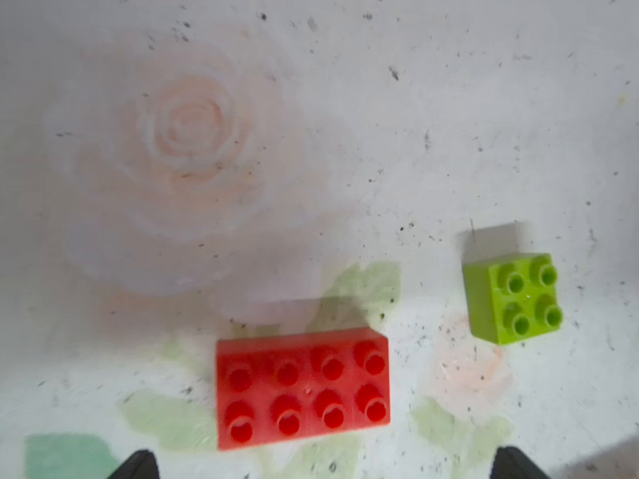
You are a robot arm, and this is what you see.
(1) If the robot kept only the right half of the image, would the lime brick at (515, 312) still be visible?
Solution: yes
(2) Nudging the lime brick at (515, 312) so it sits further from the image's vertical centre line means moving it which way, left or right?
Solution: right
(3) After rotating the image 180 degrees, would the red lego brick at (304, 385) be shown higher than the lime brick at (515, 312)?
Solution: yes
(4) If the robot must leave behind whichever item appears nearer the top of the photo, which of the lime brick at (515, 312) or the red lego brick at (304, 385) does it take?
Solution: the red lego brick
